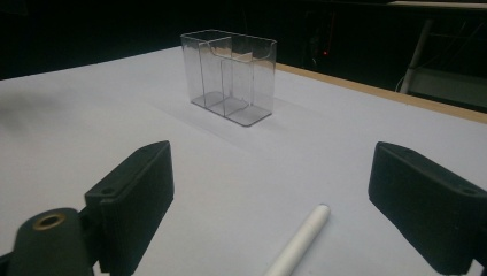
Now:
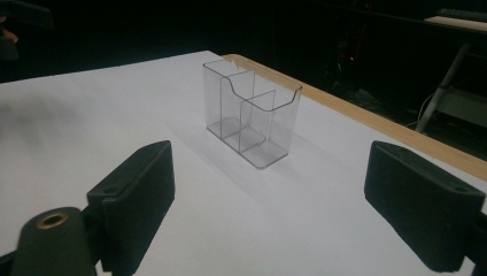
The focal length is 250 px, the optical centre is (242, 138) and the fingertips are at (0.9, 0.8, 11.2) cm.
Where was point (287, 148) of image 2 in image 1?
[271, 109]
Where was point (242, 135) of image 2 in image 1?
[225, 103]
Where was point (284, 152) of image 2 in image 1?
[268, 112]
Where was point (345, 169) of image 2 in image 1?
[330, 120]
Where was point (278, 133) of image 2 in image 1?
[260, 99]
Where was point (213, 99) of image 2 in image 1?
[194, 69]
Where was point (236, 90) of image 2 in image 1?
[214, 52]
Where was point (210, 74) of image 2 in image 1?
[189, 44]
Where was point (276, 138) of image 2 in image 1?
[258, 103]
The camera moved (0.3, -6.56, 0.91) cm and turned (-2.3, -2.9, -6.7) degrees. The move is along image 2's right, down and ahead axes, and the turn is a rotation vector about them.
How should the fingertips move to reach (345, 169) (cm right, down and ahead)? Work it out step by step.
Same point in image 1: (330, 120)
Lens distortion: small
Corrected for the turn = (330, 120) rotated by (2.3, 2.9, 6.7) degrees = (347, 121)
Shift in y = 121 - 169 = -48 px
Pixels from centre = 121 - 138 = -17 px
Depth = (focal length * move down - pixels from centre * move ahead) / shift = (250 * (-6.56) - (-17) * 0.91) / (-48) = (-1640 - (-15.47)) / (-48) = -1624.53 / (-48) = 33.8 cm
Right of the camera = (x - centre x) * depth / focal length = (345 - 242) * 33.8 / 250 = 13.9 cm
Down from the camera = (y - centre y) * depth / focal length = (169 - 138) * 33.8 / 250 = 4.2 cm
Offset = (right, down, depth) - fingertips = (13.9, 4.2, 33.8) - (0.9, 0.8, 11.2) = (13.0, 3.4, 22.6) cm
Between the fingers? no
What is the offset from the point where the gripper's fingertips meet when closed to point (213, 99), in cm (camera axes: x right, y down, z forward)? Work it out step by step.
Same point in image 1: (194, 69)
Lens distortion: small
Corrected for the turn = (194, 69) rotated by (2.3, 2.9, 6.7) degrees = (215, 54)
Shift in y = 54 - 99 = -45 px
Pixels from centre = 54 - 138 = -84 px
Depth = (focal length * move down - pixels from centre * move ahead) / shift = (250 * (-6.56) - (-84) * 0.91) / (-45) = (-1640 - (-76.44)) / (-45) = -1563.56 / (-45) = 34.7 cm
Right of the camera = (x - centre x) * depth / focal length = (213 - 242) * 34.7 / 250 = -4.0 cm
Down from the camera = (y - centre y) * depth / focal length = (99 - 138) * 34.7 / 250 = -5.4 cm
Offset = (right, down, depth) - fingertips = (-4.0, -5.4, 34.7) - (0.9, 0.8, 11.2) = (-4.9, -6.2, 23.5) cm
Between the fingers? no
